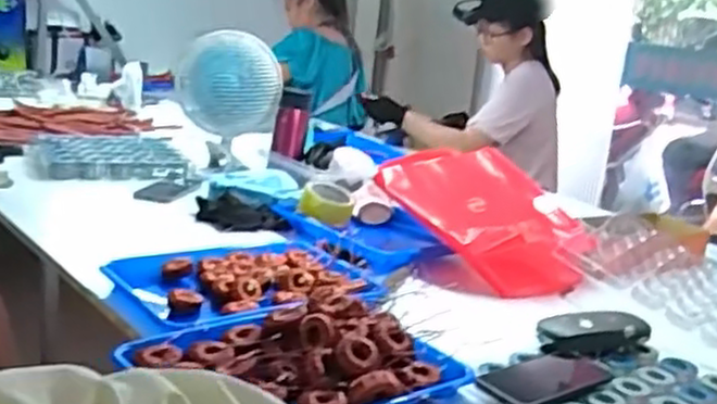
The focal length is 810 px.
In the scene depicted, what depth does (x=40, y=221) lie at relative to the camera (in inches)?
62.29

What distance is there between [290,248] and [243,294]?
0.214 m

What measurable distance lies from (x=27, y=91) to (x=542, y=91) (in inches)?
59.72

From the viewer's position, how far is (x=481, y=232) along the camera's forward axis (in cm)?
122.1

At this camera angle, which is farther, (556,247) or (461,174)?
(461,174)

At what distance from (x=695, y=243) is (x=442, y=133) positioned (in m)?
0.945

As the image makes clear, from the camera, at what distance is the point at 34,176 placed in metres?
1.612

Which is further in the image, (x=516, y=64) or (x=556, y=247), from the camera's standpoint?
(x=516, y=64)

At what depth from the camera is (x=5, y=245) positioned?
163.7cm

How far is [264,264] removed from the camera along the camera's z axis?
118.2 centimetres

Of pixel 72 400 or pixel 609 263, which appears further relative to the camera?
pixel 609 263

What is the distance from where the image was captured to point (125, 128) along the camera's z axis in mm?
2192

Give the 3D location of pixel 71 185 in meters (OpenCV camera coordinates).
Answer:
(-0.563, -0.033, 1.626)

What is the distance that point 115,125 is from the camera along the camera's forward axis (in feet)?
7.238

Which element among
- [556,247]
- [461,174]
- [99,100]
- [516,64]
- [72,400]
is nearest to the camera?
[72,400]

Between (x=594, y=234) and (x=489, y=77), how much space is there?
45.05 inches

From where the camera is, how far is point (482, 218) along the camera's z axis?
1.385 meters

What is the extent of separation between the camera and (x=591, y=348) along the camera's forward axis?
100.4 centimetres

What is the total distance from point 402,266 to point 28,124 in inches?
48.01

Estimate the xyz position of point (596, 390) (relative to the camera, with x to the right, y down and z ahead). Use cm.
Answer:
(26.5, 20.9, 89.5)

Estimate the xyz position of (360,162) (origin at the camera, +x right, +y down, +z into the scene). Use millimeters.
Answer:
(4, -81, 1658)

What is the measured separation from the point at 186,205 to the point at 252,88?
321 mm

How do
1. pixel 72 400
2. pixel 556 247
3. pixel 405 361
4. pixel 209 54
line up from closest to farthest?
1. pixel 72 400
2. pixel 405 361
3. pixel 556 247
4. pixel 209 54
